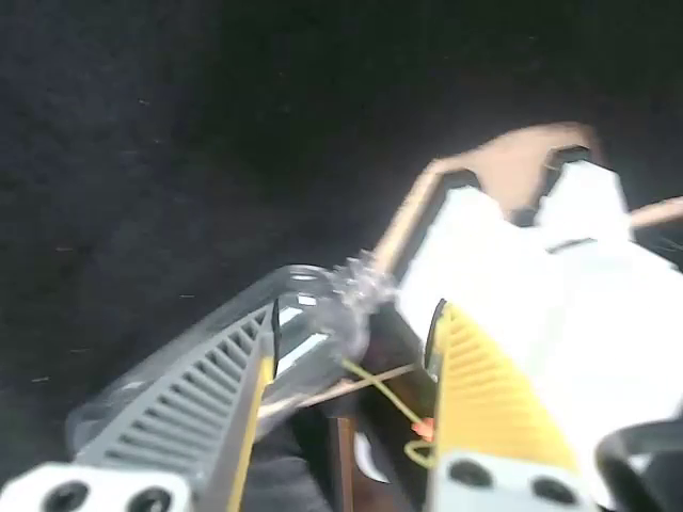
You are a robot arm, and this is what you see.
Depth reading at the spot at (167, 497)? (in m)
0.070

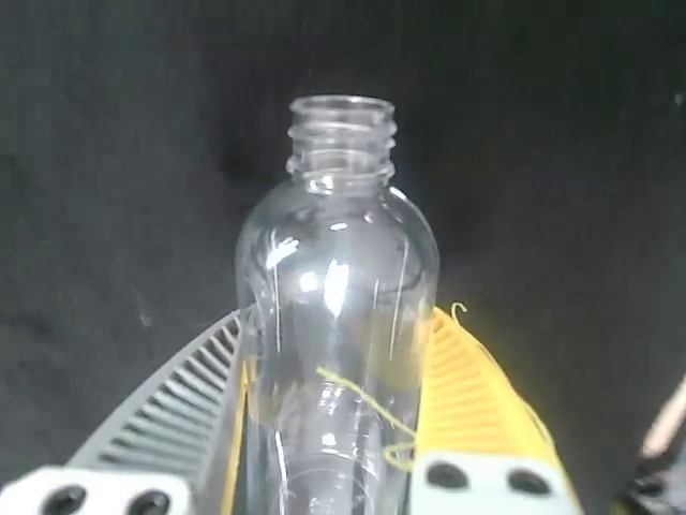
Depth reading at the spot at (266, 46)? (in m)
0.116

